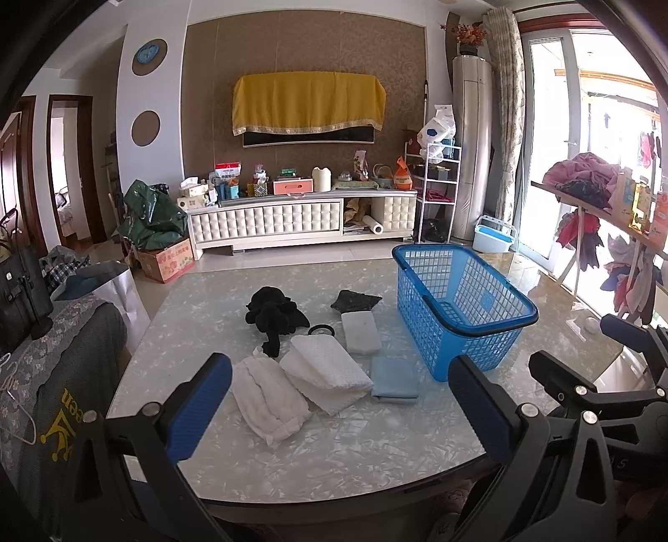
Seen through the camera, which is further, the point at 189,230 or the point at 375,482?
the point at 189,230

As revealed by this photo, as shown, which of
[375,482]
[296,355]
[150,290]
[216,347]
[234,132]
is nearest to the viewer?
[375,482]

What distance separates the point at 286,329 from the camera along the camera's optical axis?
16.80 inches

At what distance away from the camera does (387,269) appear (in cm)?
66.9

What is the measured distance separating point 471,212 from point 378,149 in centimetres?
90.6

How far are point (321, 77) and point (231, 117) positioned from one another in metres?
0.735

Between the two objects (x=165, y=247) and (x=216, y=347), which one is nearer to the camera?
(x=216, y=347)

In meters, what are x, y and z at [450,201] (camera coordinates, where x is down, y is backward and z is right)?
(-0.599, -1.776, 0.872)

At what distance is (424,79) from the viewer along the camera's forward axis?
5.157 ft

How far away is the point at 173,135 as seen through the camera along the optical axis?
1.460 meters

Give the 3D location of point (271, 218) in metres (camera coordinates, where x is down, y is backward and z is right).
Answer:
(-0.406, -1.632, -0.440)

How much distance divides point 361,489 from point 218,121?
214.5cm

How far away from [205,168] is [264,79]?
0.817 m

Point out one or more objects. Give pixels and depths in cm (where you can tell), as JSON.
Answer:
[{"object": "folded white towel", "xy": [326, 373], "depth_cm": 32.6}, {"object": "rumpled white cloth", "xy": [267, 400], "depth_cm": 31.4}, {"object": "dark grey cloth", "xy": [356, 300], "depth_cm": 52.7}, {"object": "small black ring", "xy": [320, 330]}, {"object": "blue basket", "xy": [464, 311], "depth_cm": 46.3}, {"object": "table", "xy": [376, 459], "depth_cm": 24.6}]

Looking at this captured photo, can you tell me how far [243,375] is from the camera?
35.4cm

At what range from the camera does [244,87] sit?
1.362m

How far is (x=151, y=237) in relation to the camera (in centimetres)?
127.6

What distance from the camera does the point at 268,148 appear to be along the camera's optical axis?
1682 millimetres
